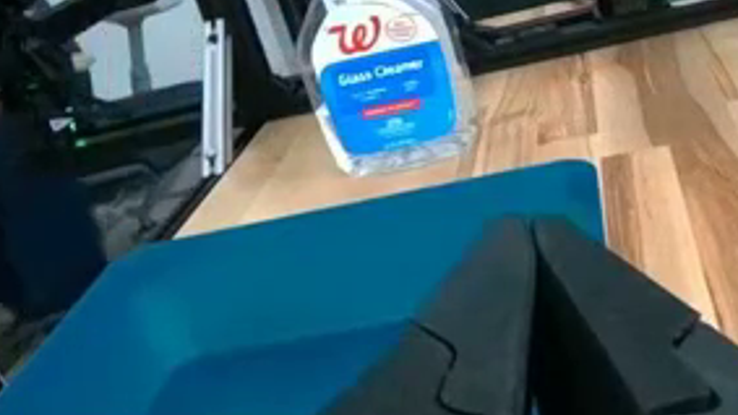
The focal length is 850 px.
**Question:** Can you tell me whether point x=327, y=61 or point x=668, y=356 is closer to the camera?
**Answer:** point x=668, y=356

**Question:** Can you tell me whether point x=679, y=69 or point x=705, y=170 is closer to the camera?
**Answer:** point x=705, y=170

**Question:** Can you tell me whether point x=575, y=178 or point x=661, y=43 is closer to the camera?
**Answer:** point x=575, y=178

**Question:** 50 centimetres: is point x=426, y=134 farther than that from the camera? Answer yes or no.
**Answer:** yes

